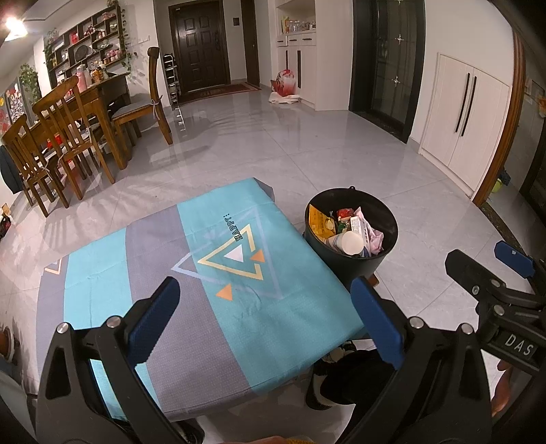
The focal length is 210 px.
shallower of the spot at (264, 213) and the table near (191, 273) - The table near (191, 273).
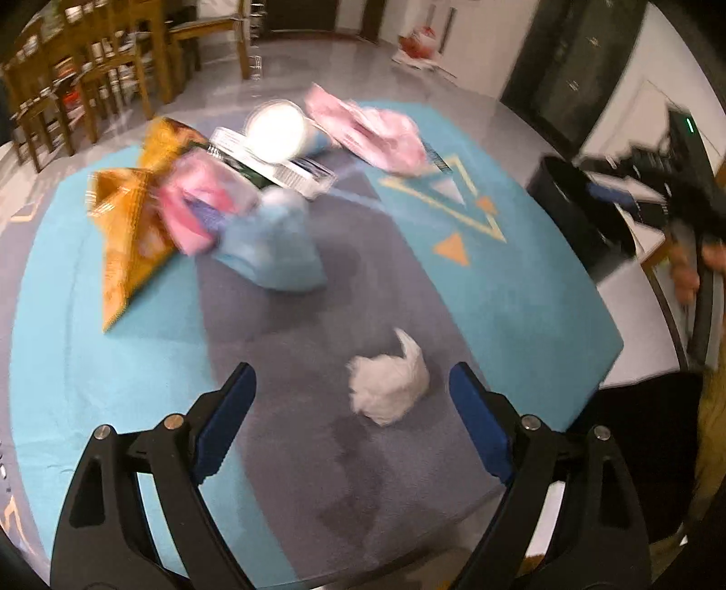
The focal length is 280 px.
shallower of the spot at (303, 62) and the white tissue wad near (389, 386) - The white tissue wad near (389, 386).
